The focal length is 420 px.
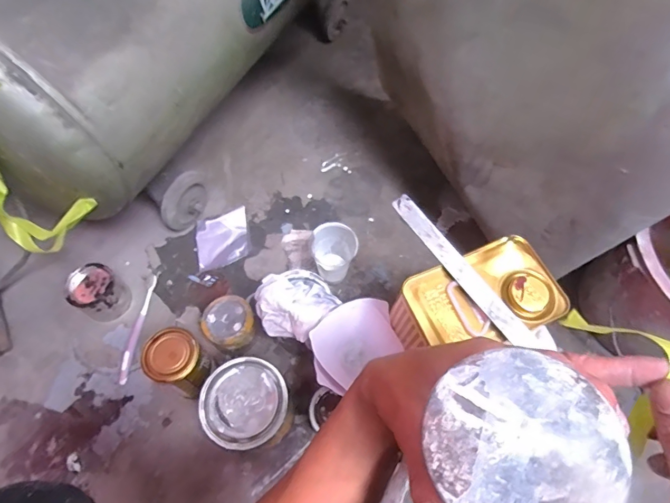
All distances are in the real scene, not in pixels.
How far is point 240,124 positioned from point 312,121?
0.16m

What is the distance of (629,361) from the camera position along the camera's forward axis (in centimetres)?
22.1

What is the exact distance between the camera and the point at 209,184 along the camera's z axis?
81.5 cm

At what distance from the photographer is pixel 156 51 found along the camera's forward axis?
1.593ft

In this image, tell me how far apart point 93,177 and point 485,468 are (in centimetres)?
49.3

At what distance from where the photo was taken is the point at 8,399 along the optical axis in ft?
2.10

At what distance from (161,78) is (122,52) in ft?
0.18

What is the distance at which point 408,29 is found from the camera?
595mm

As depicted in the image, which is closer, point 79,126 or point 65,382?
point 79,126

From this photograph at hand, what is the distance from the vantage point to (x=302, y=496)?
0.29m

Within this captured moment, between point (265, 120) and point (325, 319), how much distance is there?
0.54m

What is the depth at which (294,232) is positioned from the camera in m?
0.79

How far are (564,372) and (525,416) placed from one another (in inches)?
1.07

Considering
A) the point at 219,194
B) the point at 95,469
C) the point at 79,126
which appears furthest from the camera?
the point at 219,194

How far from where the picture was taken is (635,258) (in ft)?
1.76

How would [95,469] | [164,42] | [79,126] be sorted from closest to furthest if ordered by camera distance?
1. [79,126]
2. [164,42]
3. [95,469]

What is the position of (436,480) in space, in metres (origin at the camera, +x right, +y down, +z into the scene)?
(0.042, 0.096, 0.176)

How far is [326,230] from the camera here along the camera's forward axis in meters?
0.67

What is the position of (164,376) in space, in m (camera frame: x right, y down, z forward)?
(-0.216, 0.159, 0.532)

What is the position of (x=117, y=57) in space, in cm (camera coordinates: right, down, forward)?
(-23.3, -20.8, 45.0)

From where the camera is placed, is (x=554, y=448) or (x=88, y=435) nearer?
(x=554, y=448)

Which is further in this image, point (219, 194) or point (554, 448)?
point (219, 194)

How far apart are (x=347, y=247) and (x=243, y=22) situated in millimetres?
373
